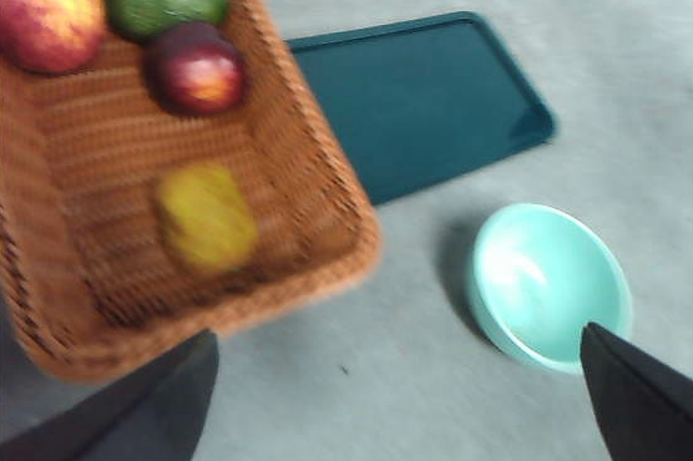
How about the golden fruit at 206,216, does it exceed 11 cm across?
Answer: no
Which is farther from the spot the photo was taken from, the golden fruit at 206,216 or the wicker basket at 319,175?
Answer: the wicker basket
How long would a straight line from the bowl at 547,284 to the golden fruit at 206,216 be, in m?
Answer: 0.27 m
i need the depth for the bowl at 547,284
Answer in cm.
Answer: 46 cm
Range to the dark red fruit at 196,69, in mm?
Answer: 366 mm
